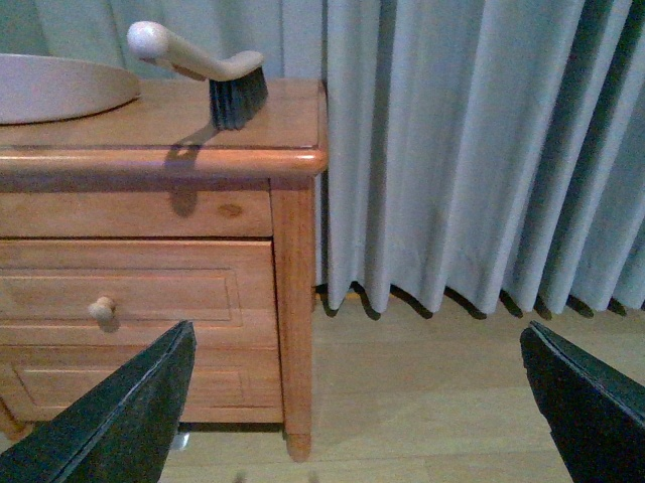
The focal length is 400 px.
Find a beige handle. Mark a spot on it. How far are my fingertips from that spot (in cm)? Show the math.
Where the fingertips would meet: pixel (353, 335), depth ≈ 10.0 cm
Beige handle: pixel (102, 309), depth ≈ 44.0 cm
Ahead = object depth - fingertip depth = 44.0 - 10.0 = 34.0 cm
Right of the fingertips ≈ -25.1 cm
Down from the fingertips ≈ 4.8 cm
Total distance = √(ahead² + right² + down²) = √(34.0² + (-25.1)² + 4.8²) = 42.5 cm
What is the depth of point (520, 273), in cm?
85.9
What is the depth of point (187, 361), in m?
0.099
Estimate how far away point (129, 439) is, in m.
0.074
